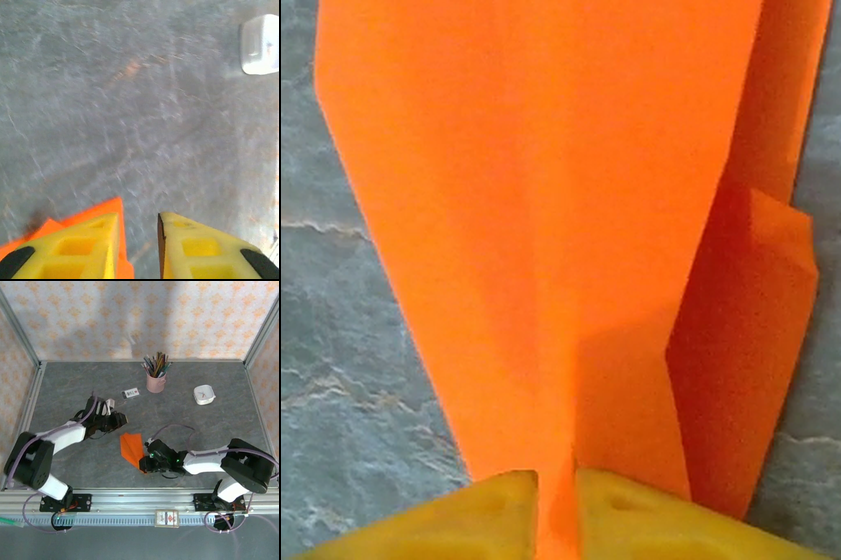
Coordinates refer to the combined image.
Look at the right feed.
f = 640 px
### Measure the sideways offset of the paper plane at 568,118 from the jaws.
Should be 0.1cm to the right.

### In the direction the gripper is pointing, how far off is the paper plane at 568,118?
2.4cm in the pointing direction.

